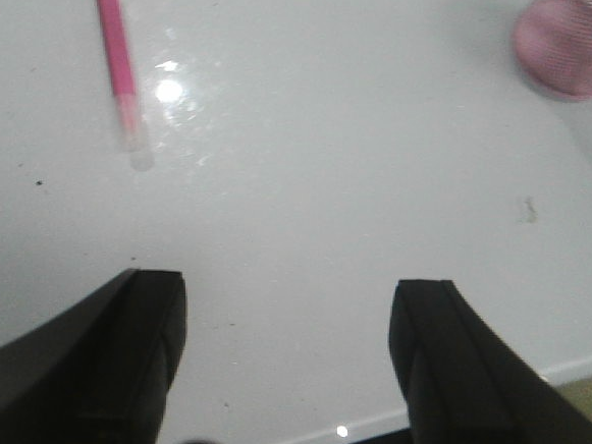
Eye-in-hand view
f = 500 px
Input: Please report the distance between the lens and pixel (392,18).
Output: Approx. 0.363 meters
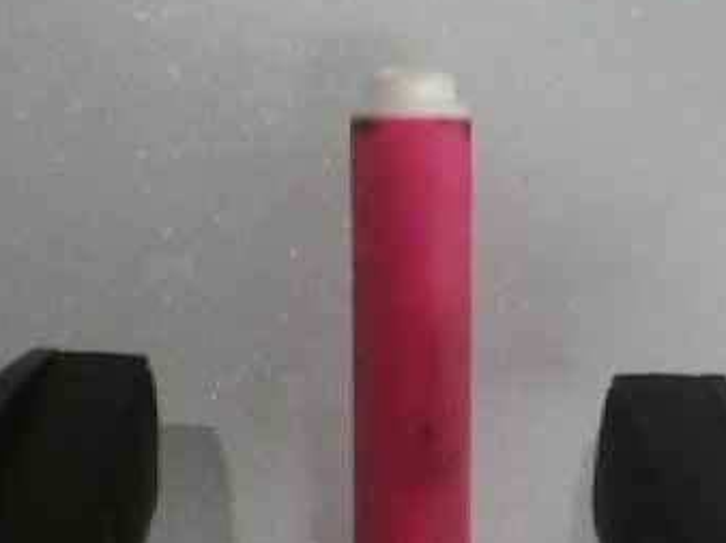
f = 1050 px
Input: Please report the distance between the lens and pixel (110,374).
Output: Approx. 0.110 meters
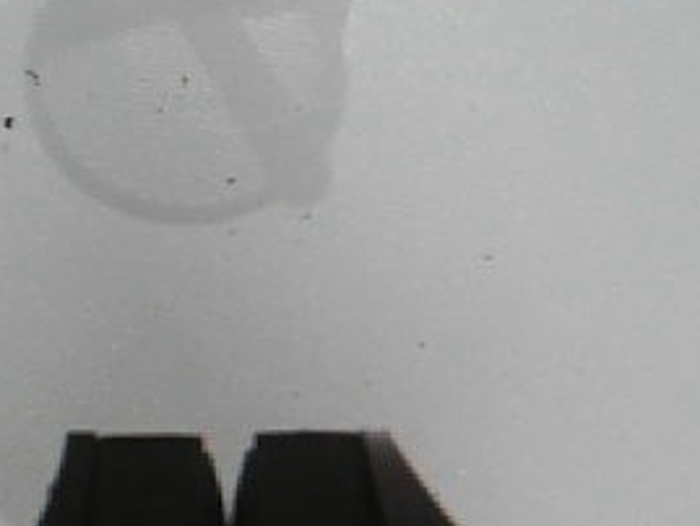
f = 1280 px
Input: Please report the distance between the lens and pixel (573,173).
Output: Approx. 0.381 meters
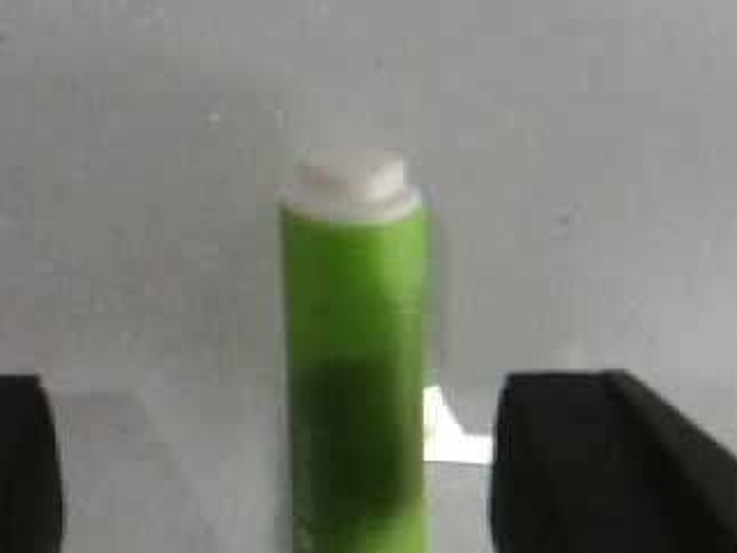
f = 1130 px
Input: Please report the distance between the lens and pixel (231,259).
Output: Approx. 0.136 meters
